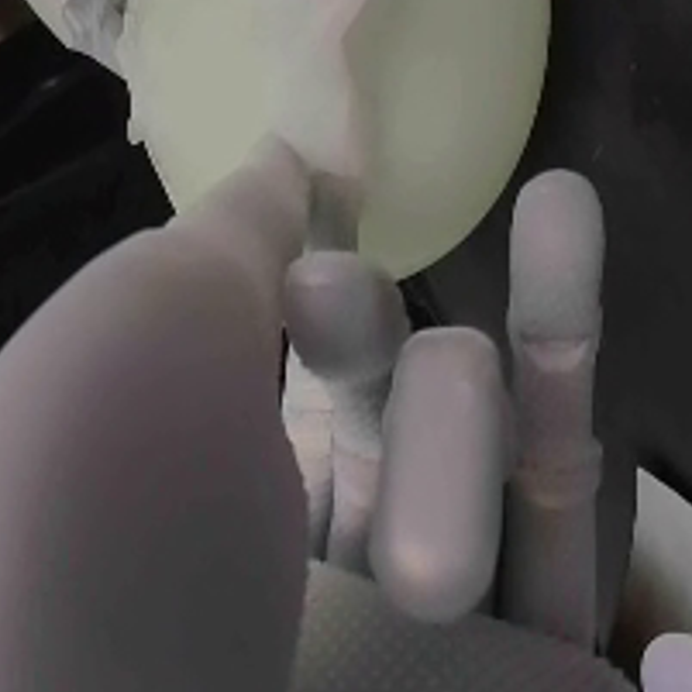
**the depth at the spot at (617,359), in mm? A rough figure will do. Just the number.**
185

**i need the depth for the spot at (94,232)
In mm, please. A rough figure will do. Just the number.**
708

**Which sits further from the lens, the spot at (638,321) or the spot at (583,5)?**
spot at (638,321)

